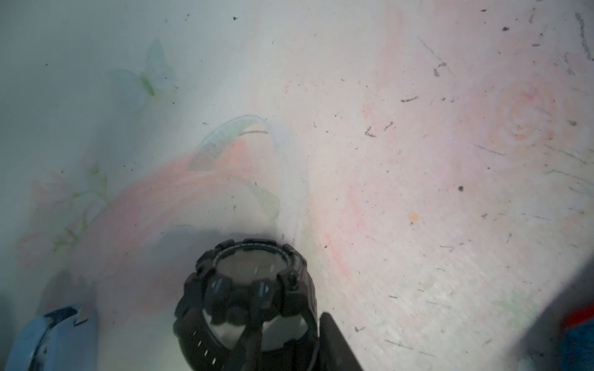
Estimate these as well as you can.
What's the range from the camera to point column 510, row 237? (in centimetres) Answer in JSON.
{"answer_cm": 12.3}
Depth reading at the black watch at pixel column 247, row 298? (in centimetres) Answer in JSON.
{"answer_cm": 8.6}
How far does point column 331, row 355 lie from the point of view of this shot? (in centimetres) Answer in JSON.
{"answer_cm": 6.8}
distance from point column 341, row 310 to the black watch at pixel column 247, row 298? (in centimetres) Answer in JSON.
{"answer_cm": 6.7}
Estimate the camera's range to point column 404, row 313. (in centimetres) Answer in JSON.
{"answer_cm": 12.4}
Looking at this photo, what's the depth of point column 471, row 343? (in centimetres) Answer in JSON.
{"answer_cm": 12.2}
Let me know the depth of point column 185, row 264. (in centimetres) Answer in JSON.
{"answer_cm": 12.9}
